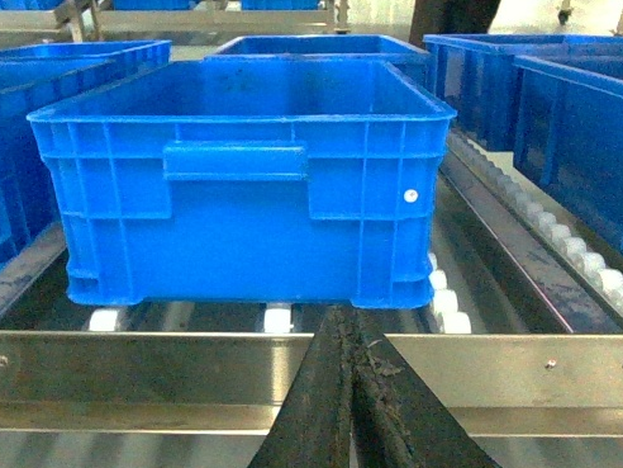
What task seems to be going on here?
Picking from or handling storage bins
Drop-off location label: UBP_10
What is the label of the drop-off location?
UBP_10
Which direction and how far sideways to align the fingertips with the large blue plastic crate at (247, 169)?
4.6 centimetres to the left
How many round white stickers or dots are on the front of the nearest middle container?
There is one round white dot on the front.
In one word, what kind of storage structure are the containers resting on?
Rack
